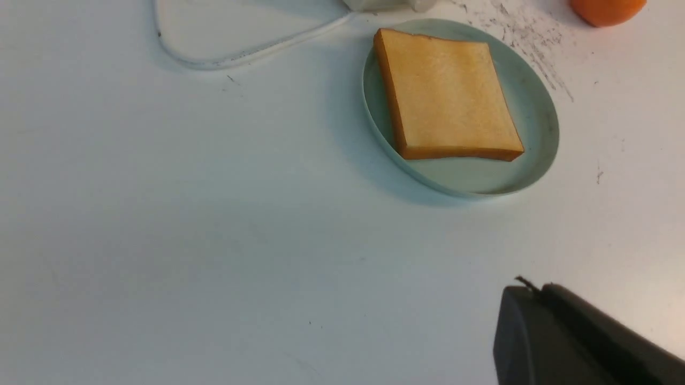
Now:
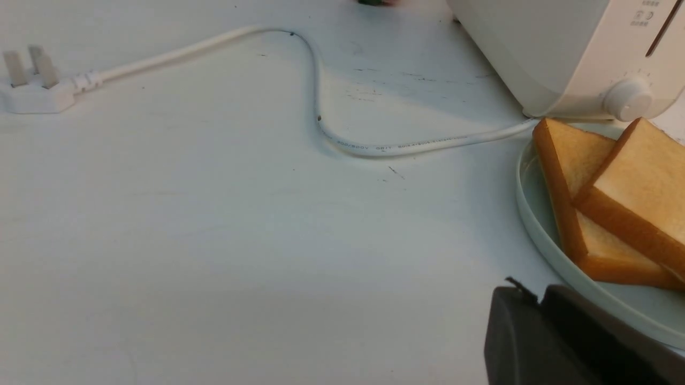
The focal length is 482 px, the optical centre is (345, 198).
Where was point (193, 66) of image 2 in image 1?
out of view
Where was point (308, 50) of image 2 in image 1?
out of view
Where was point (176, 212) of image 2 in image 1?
[50, 146]
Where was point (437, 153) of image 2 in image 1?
[268, 57]
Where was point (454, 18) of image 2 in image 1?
out of view
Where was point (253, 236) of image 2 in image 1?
[118, 157]
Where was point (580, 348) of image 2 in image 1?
on the gripper
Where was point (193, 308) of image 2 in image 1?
[82, 220]
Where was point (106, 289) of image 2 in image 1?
[12, 216]
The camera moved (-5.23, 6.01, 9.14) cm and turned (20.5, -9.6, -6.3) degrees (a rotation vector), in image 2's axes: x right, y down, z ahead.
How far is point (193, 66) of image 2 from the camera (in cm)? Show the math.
Same point in image 1: out of view, so can't triangulate
Depth by eye: about 35.0 cm
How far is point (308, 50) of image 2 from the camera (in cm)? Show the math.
Same point in image 1: out of view, so can't triangulate
Depth by eye: about 39.8 cm
